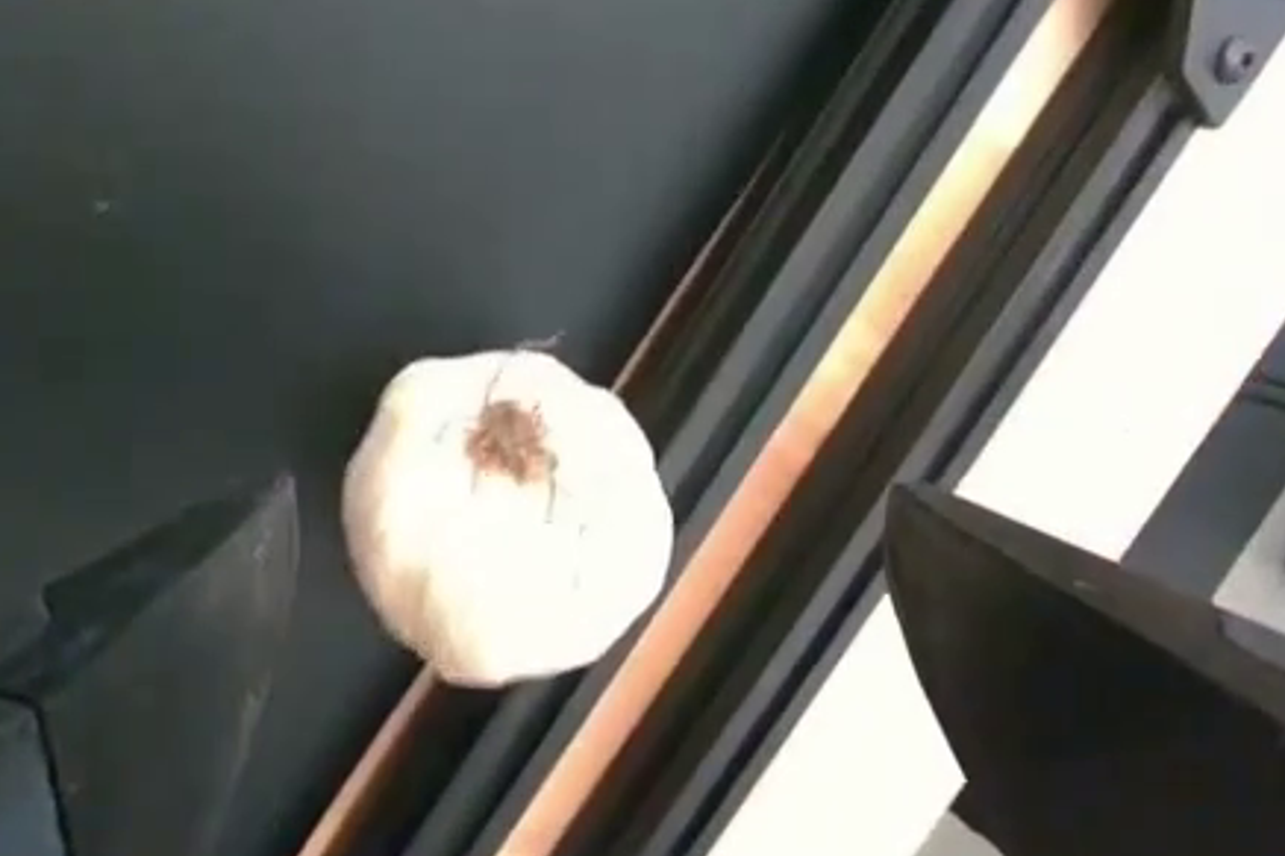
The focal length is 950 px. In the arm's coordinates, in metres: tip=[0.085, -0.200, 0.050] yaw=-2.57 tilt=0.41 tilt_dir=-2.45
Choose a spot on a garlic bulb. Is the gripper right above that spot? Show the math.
Garlic bulb: at (510, 516)
Where the gripper would land: (547, 462)
Offset right in the picture ≈ -0.005 m
Offset up in the picture ≈ -0.008 m
Picture right, in the arm's axes = (cos(yaw), sin(yaw)) = (cos(-2.57), sin(-2.57)) = (-0.841, -0.541)
Picture up, in the arm's axes = (-sin(yaw), cos(yaw)) = (0.541, -0.841)
Move = offset right * picture right + offset up * picture up = -0.005 * (-0.841, -0.541) + (-0.008) * (0.541, -0.841) = (0.000, 0.009) m
Target = tip + move = (0.085, -0.200) + (0.000, 0.009) = (0.085, -0.191) m
Length of the move = sqrt(0.000^2 + 0.009^2) = 0.009 m
Lined up (within 0.02 m)? 0.009 < 0.02, so yes
